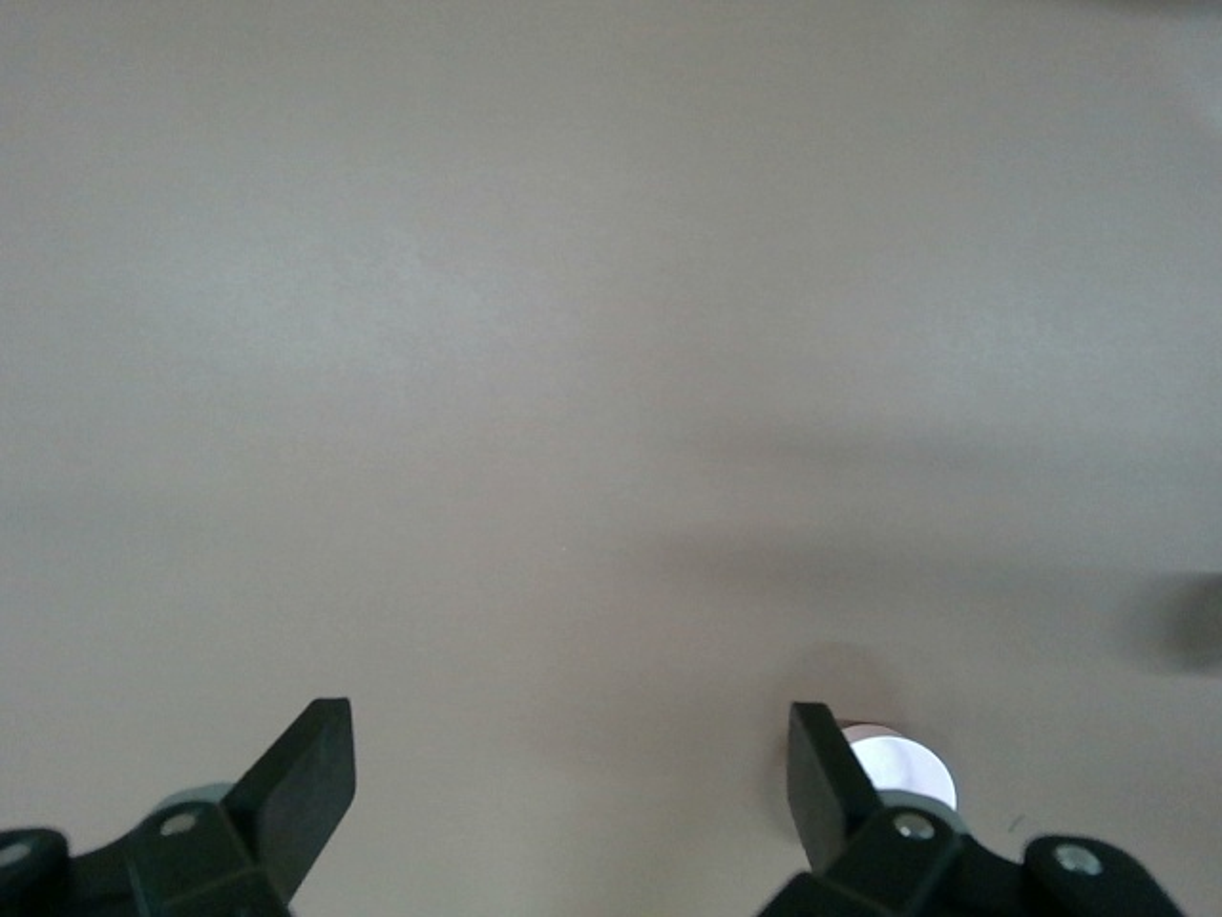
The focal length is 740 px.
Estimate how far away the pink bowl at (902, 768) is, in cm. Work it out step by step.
Real span ≈ 4.3 cm
Opposite edges: (890, 791), (913, 741)
Apparent span = √((913 − 890)² + (791 − 741)²) = 55 px
Distance from the camera = focal length × real span ÷ apparent span = 740 × 4.3 ÷ 55 = 57.9 cm
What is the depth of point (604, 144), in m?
0.56
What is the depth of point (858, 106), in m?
0.56
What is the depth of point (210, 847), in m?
0.10
